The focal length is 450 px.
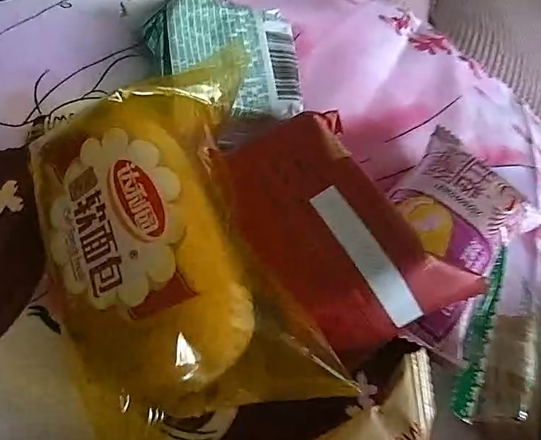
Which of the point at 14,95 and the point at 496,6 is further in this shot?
the point at 496,6

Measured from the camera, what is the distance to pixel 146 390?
0.090 metres

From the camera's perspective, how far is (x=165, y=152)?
0.097m

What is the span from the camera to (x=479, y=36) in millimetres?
388

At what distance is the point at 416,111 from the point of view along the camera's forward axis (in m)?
0.226

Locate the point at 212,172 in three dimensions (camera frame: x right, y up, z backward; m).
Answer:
(-0.014, 0.012, -0.110)

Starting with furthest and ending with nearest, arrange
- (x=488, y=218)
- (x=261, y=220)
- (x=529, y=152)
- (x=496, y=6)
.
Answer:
(x=496, y=6)
(x=529, y=152)
(x=488, y=218)
(x=261, y=220)

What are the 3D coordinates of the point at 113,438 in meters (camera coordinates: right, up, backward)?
(-0.041, -0.053, -0.098)

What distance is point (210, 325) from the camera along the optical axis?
9.3 cm

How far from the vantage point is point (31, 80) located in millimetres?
143

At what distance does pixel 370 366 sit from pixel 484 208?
0.071 m

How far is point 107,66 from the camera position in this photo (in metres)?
0.158

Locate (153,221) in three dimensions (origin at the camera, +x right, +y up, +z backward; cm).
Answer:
(-2.4, 0.0, -9.2)

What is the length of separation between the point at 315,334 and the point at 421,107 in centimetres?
17.0

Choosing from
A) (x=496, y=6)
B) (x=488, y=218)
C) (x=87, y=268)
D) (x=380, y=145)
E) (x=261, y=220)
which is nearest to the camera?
(x=87, y=268)

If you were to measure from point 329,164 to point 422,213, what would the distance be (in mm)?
39

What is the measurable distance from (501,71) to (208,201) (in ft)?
1.204

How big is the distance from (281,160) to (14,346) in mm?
93

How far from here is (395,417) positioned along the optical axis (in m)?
0.102

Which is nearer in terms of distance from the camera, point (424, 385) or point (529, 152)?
point (424, 385)

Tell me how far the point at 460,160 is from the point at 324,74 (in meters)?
0.075

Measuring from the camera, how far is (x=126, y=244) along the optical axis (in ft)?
0.307

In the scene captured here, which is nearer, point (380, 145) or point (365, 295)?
point (365, 295)
